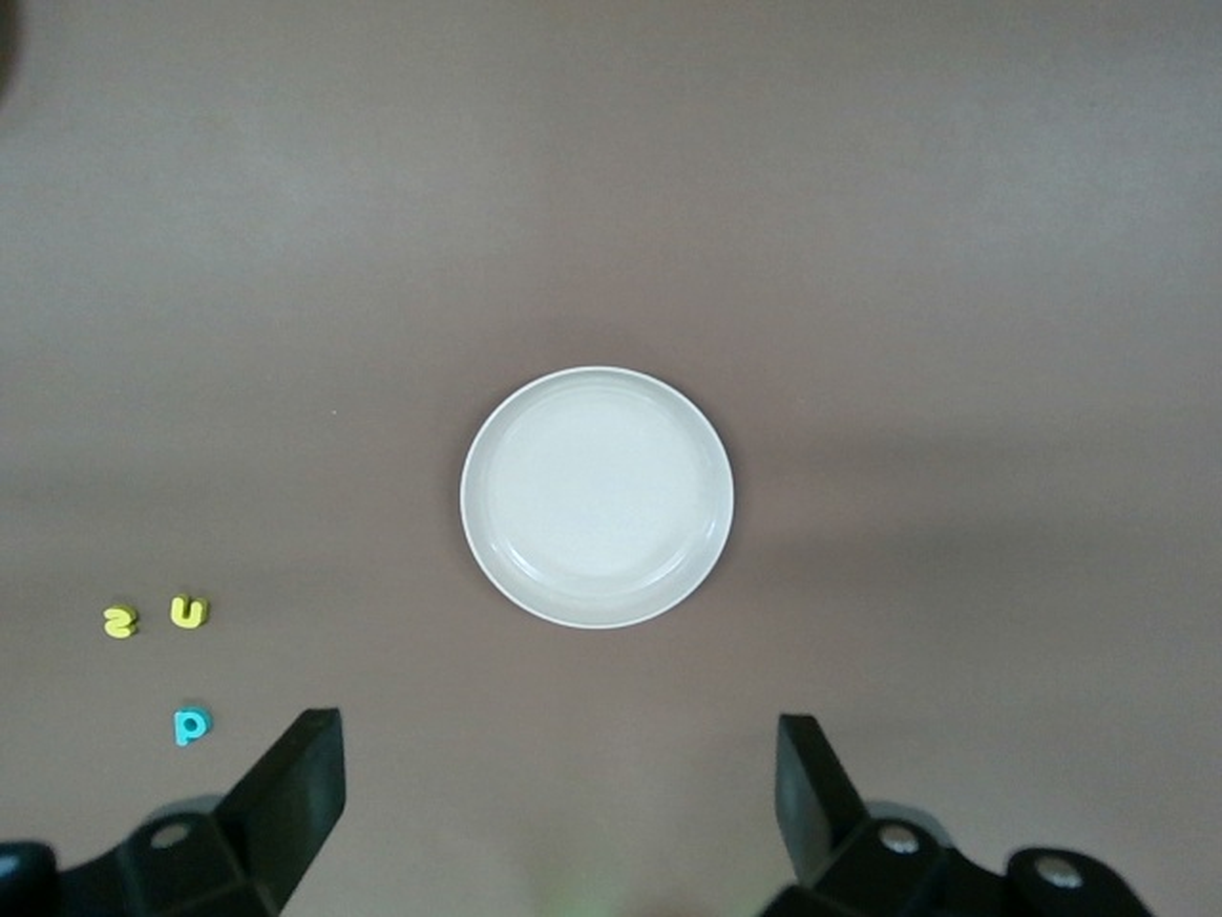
the empty beige plate width, estimated (centimeters): 20.0
distance camera to the empty beige plate (centimeters): 55.9
